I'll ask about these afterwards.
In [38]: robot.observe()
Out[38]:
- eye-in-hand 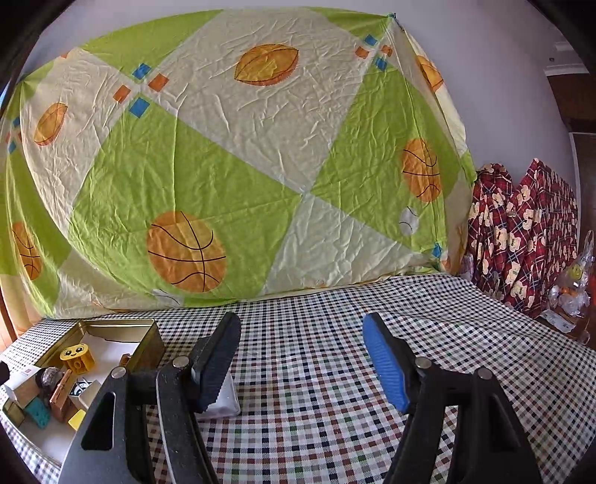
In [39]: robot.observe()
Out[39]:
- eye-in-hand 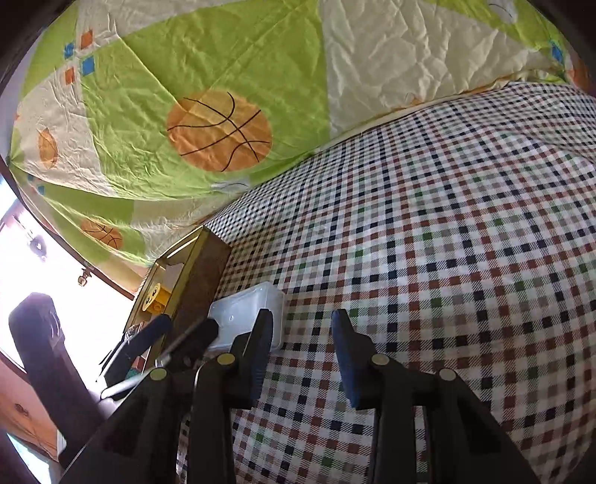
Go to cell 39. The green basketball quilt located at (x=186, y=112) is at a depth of 26 centimeters.
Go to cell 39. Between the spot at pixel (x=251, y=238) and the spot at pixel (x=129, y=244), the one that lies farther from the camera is the spot at pixel (x=129, y=244).
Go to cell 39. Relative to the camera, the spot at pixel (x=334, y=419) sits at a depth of 11 centimeters.
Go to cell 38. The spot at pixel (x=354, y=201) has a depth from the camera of 45 centimeters.
